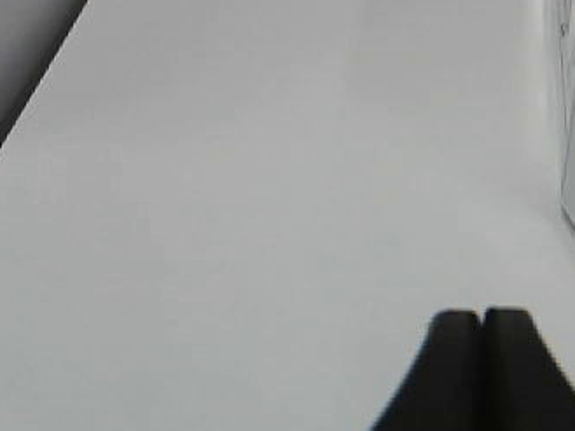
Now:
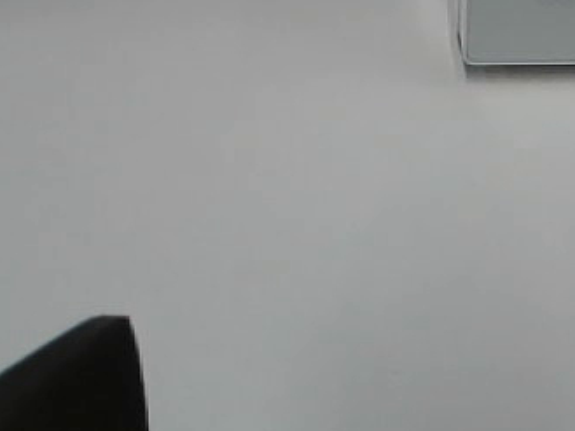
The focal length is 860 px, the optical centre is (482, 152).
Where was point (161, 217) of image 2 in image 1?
[233, 394]
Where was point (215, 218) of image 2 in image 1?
[292, 401]
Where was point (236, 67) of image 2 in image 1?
[327, 202]
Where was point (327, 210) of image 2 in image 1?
hidden
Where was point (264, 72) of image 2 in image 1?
[356, 210]
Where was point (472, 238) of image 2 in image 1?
out of view
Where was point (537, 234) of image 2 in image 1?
out of view
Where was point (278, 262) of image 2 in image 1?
out of view
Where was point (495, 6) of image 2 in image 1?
out of view
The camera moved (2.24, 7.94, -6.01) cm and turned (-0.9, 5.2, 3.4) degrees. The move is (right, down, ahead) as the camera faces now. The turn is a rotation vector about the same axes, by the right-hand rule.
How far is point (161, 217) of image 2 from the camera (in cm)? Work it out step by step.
Match in image 1: (233, 394)
Lens distortion: small
With the camera's turn undone = (233, 394) rotated by (0.9, -5.2, -3.4) degrees = (162, 404)
Shift in y = 404 - 217 = 187 px
Pixels from centre = 404 - 152 = 252 px
Depth = (focal length * move down - pixels from centre * move ahead) / shift = (860 * 7.94 - 252 * (-6.01)) / 187 = (6828.4 - (-1514.52)) / 187 = 8342.92 / 187 = 44.6 cm
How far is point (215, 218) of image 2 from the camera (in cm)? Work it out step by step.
Match in image 1: (292, 401)
Lens distortion: small
With the camera's turn undone = (292, 401) rotated by (0.9, -5.2, -3.4) degrees = (225, 406)
Shift in y = 406 - 218 = 188 px
Pixels from centre = 406 - 152 = 254 px
Depth = (focal length * move down - pixels from centre * move ahead) / shift = (860 * 7.94 - 254 * (-6.01)) / 188 = (6828.4 - (-1526.54)) / 188 = 8354.94 / 188 = 44.4 cm
